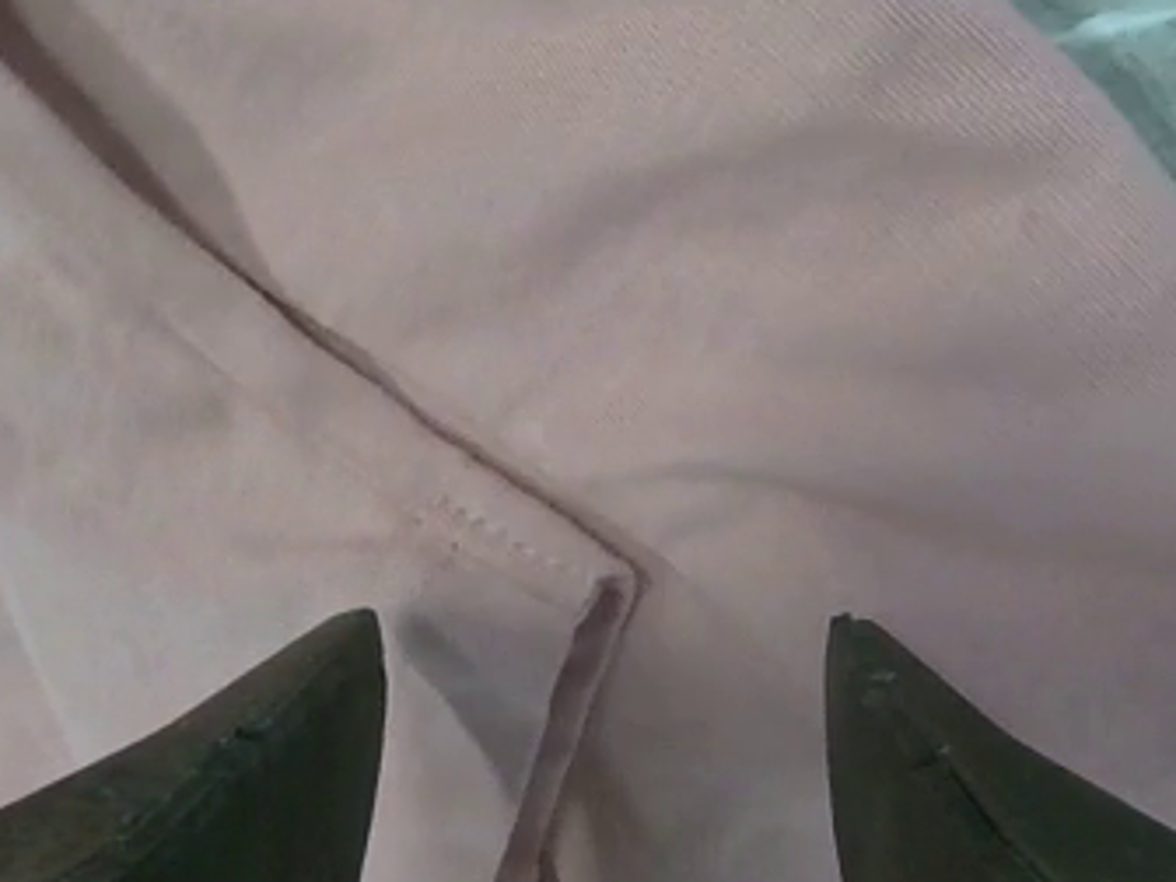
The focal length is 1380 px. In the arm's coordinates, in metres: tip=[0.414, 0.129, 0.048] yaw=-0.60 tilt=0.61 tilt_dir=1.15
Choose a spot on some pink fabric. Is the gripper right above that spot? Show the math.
Pink fabric: at (467, 180)
Going straight down, the gripper lands at: (621, 594)
Gap right in the picture ≈ -0.018 m
Gap up in the picture ≈ 0.049 m
Picture right, in the arm's axes = (cos(yaw), sin(yaw)) = (cos(-0.60), sin(-0.60)) = (0.825, -0.565)
Picture up, in the arm's axes = (-sin(yaw), cos(yaw)) = (0.565, 0.825)
Move = gap right * picture right + gap up * picture up = -0.018 * (0.825, -0.565) + 0.049 * (0.565, 0.825) = (0.013, 0.051) m
New position = tip + move = (0.414, 0.129) + (0.013, 0.051) = (0.427, 0.180) m
Distance to move = sqrt(0.013^2 + 0.051^2) = 0.053 m
Lined up (within 0.02 m)? 0.053 >= 0.02, so no
